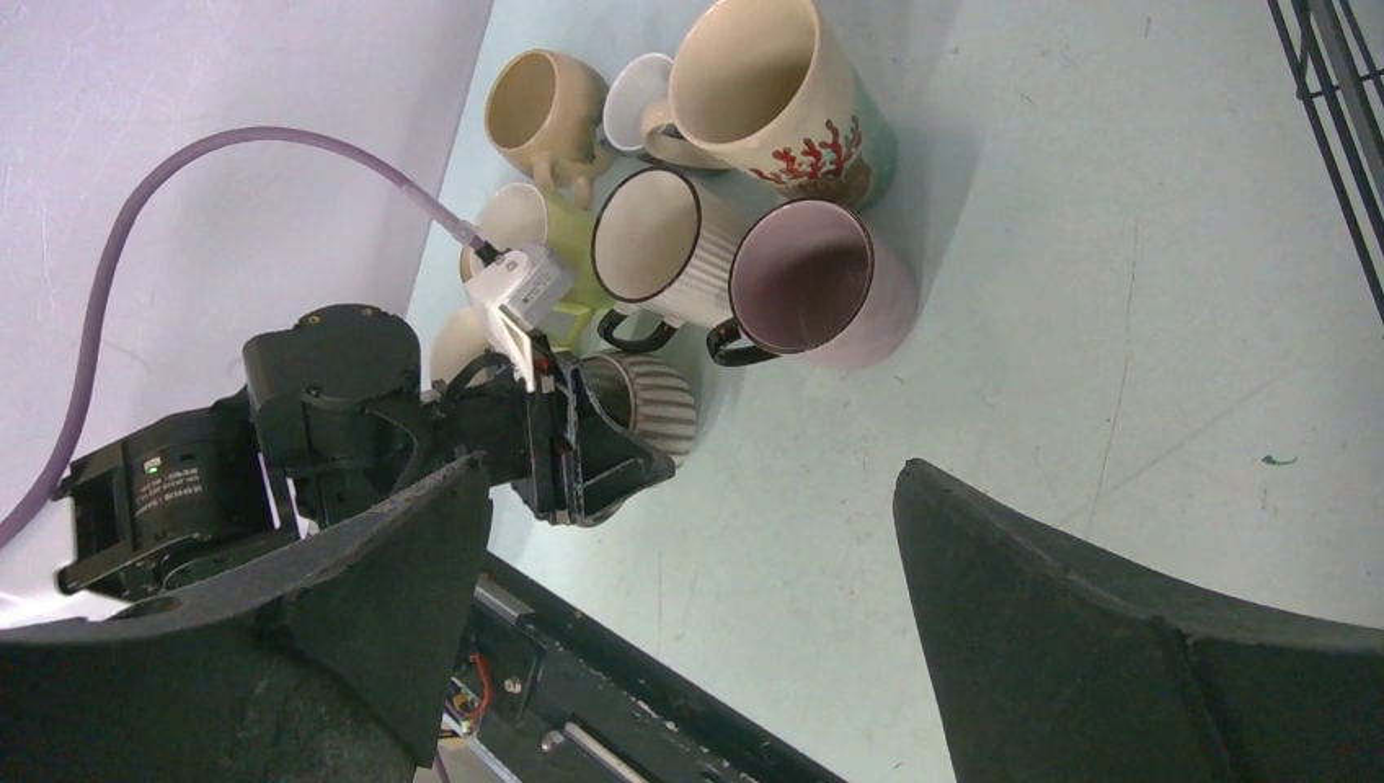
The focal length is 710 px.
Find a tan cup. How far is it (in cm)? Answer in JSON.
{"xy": [545, 98], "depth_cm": 56.1}
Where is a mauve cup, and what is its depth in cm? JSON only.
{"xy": [823, 289], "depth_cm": 45.3}
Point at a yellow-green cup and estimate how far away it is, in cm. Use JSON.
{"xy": [526, 216], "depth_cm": 49.8}
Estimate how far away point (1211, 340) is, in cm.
34.5
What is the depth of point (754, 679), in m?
0.467
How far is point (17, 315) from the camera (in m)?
0.577
